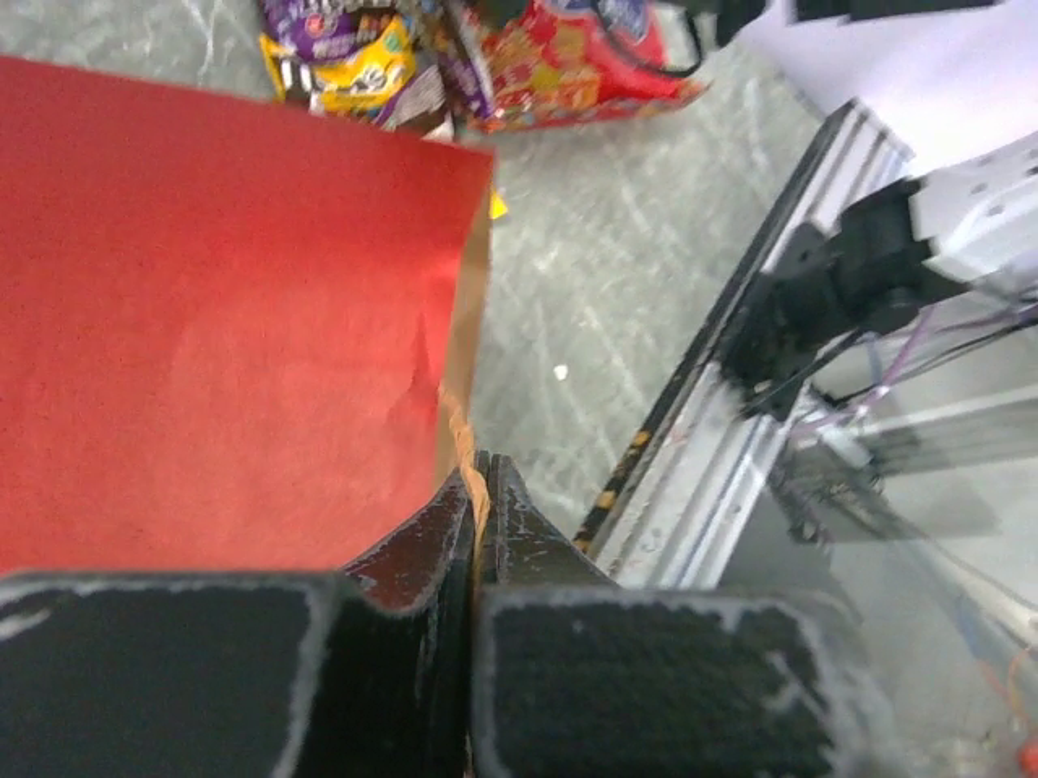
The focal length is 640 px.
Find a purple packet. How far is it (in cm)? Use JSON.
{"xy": [321, 31], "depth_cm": 41.9}
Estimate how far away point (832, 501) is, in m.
0.768
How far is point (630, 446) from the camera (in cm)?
45.8
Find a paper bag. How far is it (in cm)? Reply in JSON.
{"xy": [244, 282], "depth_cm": 19.2}
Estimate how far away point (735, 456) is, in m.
0.489
